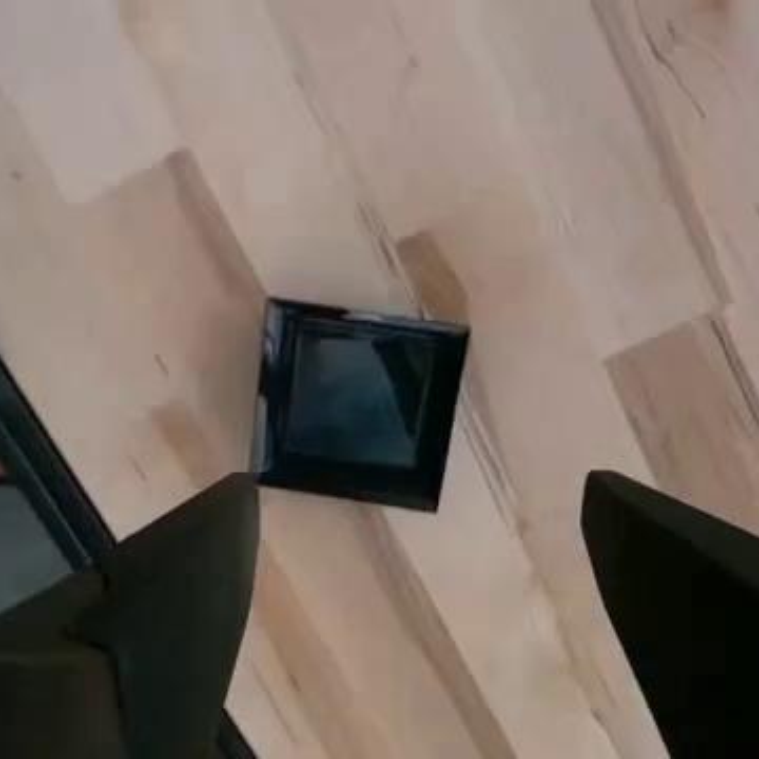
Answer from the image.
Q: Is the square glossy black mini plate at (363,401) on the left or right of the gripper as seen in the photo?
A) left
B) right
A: A
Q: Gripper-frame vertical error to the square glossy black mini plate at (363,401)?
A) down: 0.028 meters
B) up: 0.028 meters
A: A
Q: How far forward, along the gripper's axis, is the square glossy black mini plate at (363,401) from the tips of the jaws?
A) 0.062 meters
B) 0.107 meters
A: B
